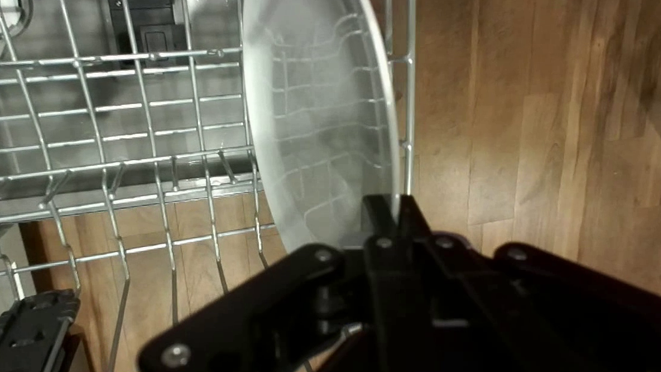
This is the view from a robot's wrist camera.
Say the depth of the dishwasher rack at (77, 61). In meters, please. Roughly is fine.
Somewhere near 0.32m.

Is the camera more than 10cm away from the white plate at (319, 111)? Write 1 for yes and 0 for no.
1

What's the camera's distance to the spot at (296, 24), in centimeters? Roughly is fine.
Close to 22cm.

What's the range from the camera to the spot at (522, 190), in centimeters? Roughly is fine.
It's 124cm away.

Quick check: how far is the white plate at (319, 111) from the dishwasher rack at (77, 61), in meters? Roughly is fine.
They're about 0.21m apart.

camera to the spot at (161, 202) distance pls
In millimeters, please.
The depth is 372mm.

